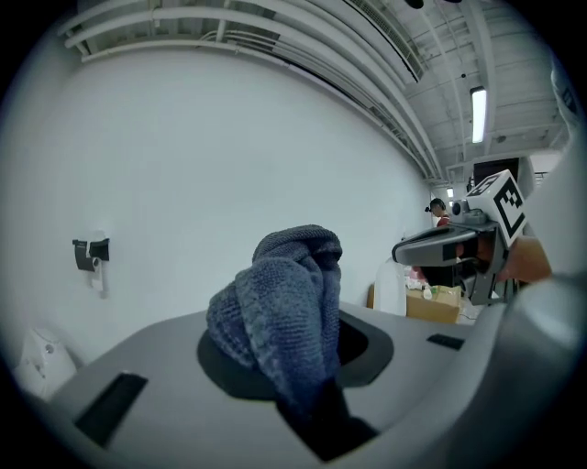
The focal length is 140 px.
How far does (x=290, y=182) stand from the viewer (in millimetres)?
798

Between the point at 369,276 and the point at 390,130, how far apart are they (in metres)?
1.933

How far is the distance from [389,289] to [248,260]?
0.984 metres

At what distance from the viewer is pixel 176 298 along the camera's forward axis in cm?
50.2

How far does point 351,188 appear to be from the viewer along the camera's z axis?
3.499 feet

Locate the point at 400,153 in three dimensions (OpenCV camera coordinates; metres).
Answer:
(1.767, -1.306, 1.743)

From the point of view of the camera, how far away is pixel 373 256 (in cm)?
122.8

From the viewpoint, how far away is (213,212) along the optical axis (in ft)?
1.970

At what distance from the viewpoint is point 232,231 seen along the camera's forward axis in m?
0.645

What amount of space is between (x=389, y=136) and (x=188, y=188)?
8.372ft

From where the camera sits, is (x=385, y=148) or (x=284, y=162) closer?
(x=284, y=162)

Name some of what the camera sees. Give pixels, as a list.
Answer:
- dark blue cloth (286,312)

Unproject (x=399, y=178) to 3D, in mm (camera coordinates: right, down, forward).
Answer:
(1531, -785, 1618)

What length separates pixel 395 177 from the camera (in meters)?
1.549

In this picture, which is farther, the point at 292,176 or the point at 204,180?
the point at 292,176

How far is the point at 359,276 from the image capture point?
43.85 inches

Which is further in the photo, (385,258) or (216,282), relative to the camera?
(385,258)

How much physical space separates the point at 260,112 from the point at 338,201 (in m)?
0.811
